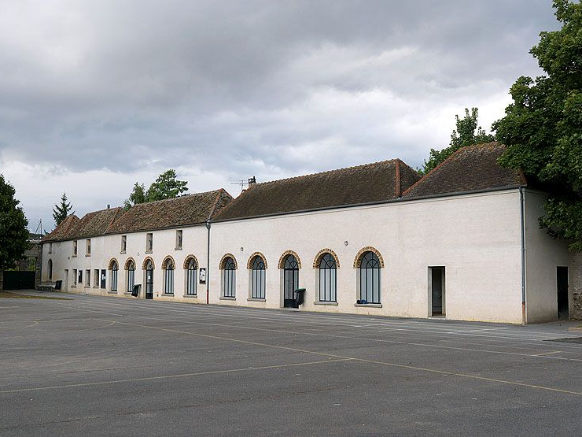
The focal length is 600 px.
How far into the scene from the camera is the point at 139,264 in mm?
45806

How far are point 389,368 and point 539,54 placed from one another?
52.3 ft

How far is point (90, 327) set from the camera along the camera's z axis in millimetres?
20680

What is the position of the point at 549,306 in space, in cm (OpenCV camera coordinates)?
(1040, 355, 2410)

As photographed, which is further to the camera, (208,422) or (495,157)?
(495,157)

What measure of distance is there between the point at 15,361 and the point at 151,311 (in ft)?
58.2

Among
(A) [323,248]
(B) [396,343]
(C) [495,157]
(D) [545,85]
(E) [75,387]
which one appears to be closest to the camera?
(E) [75,387]

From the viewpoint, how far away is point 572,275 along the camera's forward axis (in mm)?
25195

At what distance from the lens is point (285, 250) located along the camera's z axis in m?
33.0

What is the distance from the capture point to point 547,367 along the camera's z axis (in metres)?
11.8

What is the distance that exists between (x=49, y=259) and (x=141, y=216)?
18705 mm

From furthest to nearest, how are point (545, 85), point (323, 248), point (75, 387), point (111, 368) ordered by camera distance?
point (323, 248), point (545, 85), point (111, 368), point (75, 387)

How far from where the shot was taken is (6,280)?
59.2 meters

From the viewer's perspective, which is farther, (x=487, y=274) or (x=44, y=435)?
(x=487, y=274)

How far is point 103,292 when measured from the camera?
165 ft

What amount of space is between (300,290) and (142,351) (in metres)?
18.1

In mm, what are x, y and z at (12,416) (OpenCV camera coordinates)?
(-3464, 2460, 7434)

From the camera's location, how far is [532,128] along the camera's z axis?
71.0 ft

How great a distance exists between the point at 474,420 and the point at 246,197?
106ft

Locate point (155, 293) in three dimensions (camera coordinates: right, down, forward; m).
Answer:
(-9.92, 5.47, 43.69)

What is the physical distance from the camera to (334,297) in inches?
1203

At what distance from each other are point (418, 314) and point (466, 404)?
18.4 meters

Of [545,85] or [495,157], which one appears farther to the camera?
[495,157]
